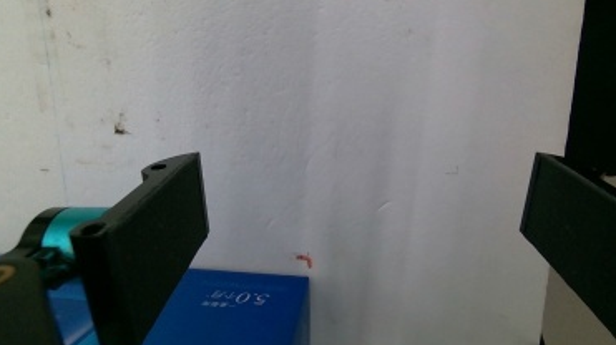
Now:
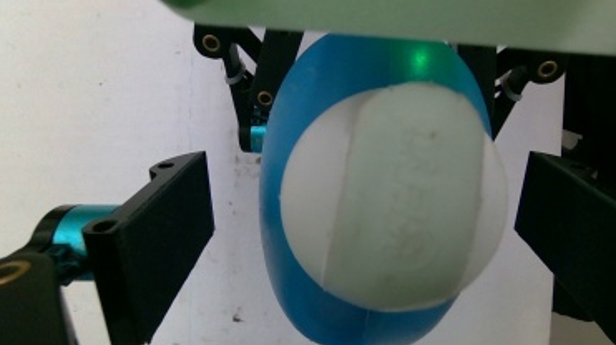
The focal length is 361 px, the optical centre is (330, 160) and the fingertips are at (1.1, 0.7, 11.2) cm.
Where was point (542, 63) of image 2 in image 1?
out of view
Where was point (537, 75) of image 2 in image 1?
out of view
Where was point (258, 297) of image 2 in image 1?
[144, 98]
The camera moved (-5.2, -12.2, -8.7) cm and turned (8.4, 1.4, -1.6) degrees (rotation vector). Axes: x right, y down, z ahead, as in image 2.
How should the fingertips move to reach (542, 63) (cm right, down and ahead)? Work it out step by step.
In image 1: out of view, so can't triangulate
Estimated depth: about 14.0 cm
Right of the camera = (x - centre x) * depth / focal length = (542 - 330) * 14.0 / 361 = 8.2 cm
Down from the camera = (y - centre y) * depth / focal length = (63 - 160) * 14.0 / 361 = -3.8 cm
Offset = (right, down, depth) - fingertips = (8.2, -3.8, 14.0) - (1.1, 0.7, 11.2) = (7.1, -4.5, 2.8) cm
Between the fingers? no
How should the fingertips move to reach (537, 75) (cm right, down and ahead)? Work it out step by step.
In image 1: out of view, so can't triangulate
Estimated depth: about 14.3 cm
Right of the camera = (x - centre x) * depth / focal length = (537 - 330) * 14.3 / 361 = 8.2 cm
Down from the camera = (y - centre y) * depth / focal length = (75 - 160) * 14.3 / 361 = -3.4 cm
Offset = (right, down, depth) - fingertips = (8.2, -3.4, 14.3) - (1.1, 0.7, 11.2) = (7.1, -4.1, 3.1) cm
Between the fingers? no
